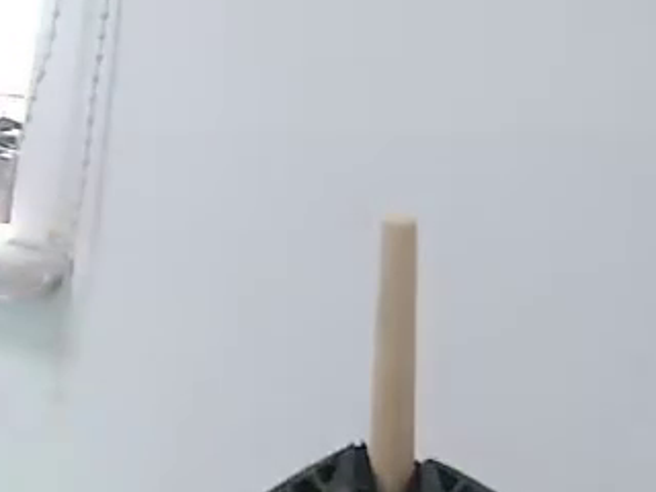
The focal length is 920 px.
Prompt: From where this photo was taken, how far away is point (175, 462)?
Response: Estimated at 22.3 in.

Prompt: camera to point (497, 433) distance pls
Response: Point (497, 433) sits about 16.8 in away.

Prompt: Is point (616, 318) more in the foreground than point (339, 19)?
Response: yes

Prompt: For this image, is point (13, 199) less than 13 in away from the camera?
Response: no

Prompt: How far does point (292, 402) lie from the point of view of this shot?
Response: About 20.1 in from the camera.

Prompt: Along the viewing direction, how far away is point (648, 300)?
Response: Estimated at 15.0 in.

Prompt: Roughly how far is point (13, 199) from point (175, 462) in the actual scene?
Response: They're about 8.4 in apart.

